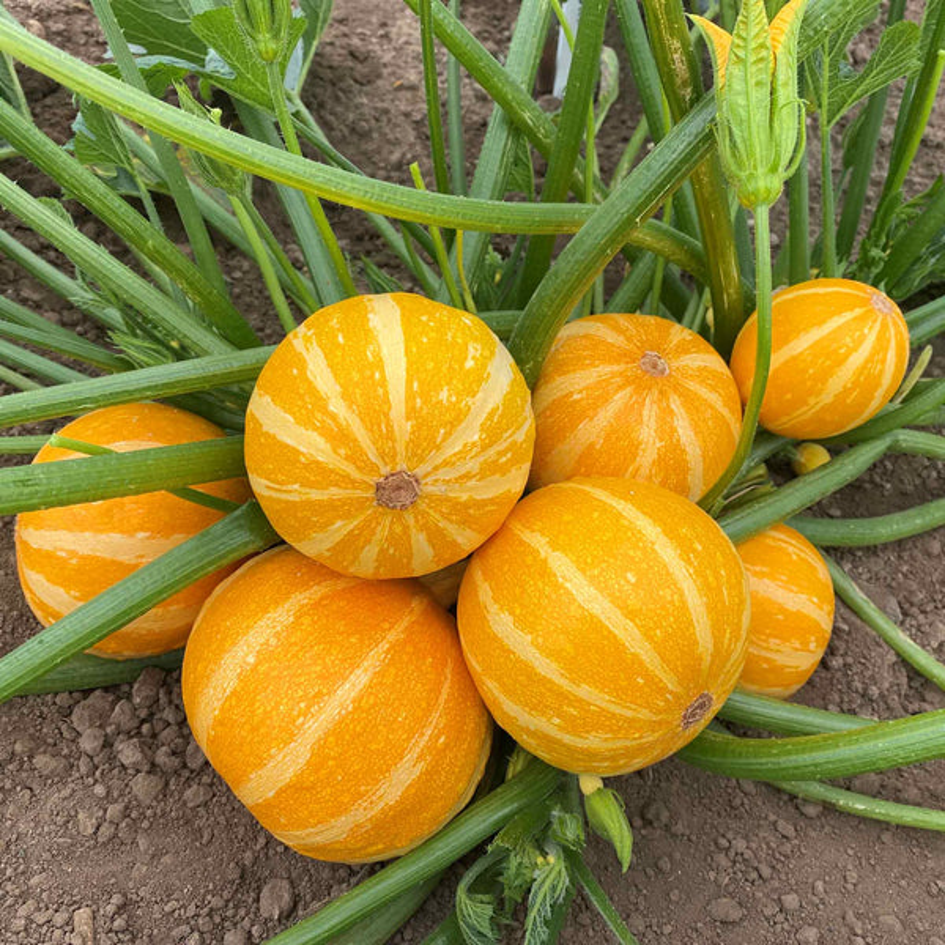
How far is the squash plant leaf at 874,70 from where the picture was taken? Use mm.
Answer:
From where the picture was taken, the squash plant leaf at 874,70 is about 881 mm away.
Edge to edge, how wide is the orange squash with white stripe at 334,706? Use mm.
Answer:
Measured across, the orange squash with white stripe at 334,706 comes to 145 mm.
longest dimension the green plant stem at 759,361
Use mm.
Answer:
In the real world, the longest dimension of the green plant stem at 759,361 is about 147 mm.
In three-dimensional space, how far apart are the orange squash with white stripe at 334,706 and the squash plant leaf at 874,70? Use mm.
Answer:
The squash plant leaf at 874,70 lies at a distance from the orange squash with white stripe at 334,706 of about 501 mm.
